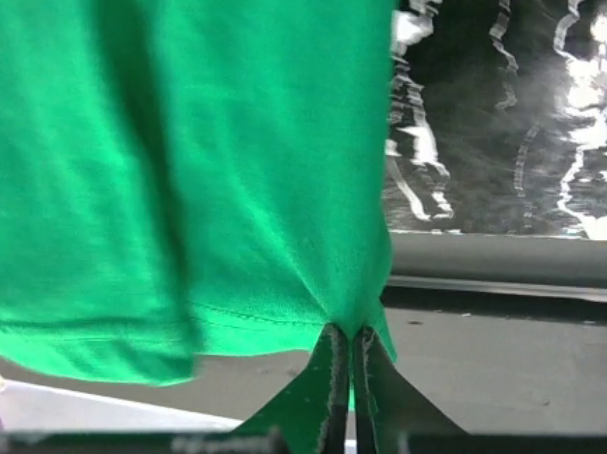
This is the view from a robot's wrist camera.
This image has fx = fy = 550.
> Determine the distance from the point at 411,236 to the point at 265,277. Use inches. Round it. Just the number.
3
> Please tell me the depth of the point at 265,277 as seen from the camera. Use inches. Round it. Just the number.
7
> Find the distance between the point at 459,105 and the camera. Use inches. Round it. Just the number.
7
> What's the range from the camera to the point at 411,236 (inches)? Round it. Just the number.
9
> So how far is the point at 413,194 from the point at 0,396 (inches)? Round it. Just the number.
17
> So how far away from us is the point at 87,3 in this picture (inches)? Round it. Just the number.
7
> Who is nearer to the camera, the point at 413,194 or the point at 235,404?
point at 413,194
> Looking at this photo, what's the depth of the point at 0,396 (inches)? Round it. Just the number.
19
